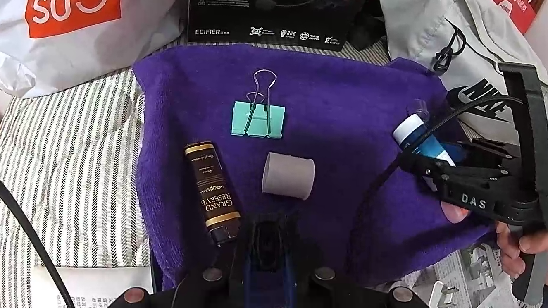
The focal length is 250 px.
(1) In image pixel coordinates, with x growing rightward, does the green binder clip have a smaller x value than the white plug?
Solution: Yes.
(2) Imagine a barrier running down the left edge of the frame. Which would be nearer to it sideways, the white plug or the green binder clip?
Solution: The green binder clip.
